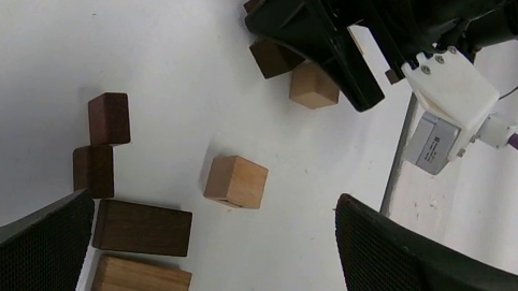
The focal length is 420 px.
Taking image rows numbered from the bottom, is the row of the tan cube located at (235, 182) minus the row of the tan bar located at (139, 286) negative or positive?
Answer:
positive
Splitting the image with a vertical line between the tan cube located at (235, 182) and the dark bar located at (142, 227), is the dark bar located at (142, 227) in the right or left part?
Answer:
left
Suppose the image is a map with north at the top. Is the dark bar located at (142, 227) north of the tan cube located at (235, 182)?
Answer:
no
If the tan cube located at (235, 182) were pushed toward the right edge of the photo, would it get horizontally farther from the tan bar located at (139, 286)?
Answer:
yes
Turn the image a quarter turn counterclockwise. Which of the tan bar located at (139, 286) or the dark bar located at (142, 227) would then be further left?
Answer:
the dark bar
